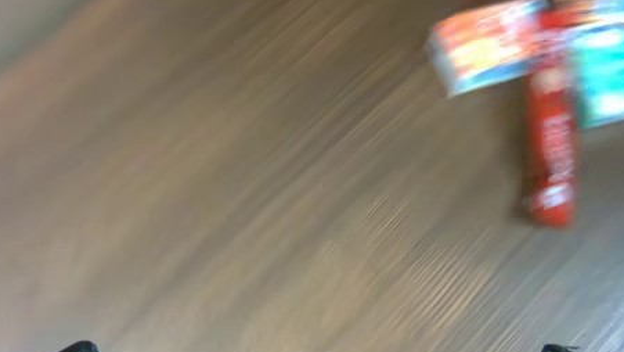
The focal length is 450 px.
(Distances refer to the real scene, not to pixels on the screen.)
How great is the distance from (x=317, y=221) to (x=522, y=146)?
6.34 inches

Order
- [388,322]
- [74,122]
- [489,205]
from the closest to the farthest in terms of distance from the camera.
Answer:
[388,322], [489,205], [74,122]

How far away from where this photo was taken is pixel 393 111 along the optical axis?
0.343 meters

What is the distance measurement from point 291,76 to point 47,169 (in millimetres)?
197

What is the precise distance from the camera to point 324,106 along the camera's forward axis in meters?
0.347

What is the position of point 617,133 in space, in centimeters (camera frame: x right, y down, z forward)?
(22.7, -3.1, 33.0)

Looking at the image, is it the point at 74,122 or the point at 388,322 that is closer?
the point at 388,322

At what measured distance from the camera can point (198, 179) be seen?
331mm

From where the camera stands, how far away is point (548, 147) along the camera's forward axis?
0.312 m

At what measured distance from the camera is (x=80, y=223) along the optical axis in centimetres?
32.3

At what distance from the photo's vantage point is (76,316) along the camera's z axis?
300 mm

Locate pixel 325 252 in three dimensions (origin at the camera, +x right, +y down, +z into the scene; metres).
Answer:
(0.010, 0.053, 0.308)

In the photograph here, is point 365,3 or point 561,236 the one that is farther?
point 365,3

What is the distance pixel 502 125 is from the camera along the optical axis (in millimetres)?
336

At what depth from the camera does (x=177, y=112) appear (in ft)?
1.150

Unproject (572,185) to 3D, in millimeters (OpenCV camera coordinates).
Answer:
(186, 6, 317)

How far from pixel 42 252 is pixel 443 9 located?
14.17 inches

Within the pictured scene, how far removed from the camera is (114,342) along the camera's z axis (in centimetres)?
29.3

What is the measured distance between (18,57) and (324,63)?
0.825ft

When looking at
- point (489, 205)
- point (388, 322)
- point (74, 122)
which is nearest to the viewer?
point (388, 322)

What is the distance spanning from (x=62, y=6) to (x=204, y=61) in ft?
0.428

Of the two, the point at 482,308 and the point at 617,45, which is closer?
the point at 482,308

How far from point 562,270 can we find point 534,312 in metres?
0.035
